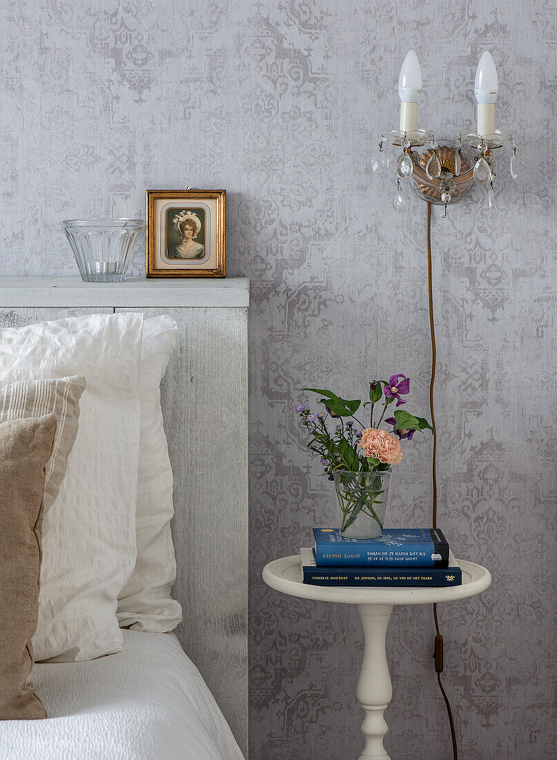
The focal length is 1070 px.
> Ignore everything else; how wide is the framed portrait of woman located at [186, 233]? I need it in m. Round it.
I'd put it at 0.12 metres.
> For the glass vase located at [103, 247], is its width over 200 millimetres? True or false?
False.
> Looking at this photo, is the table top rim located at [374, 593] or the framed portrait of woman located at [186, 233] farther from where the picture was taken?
The framed portrait of woman is further away.
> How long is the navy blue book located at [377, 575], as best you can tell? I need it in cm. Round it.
It's about 22 centimetres long.
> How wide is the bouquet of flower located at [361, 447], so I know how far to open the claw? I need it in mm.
That'd be about 174 millimetres.
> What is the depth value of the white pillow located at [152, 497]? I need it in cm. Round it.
Roughly 145 centimetres from the viewpoint.
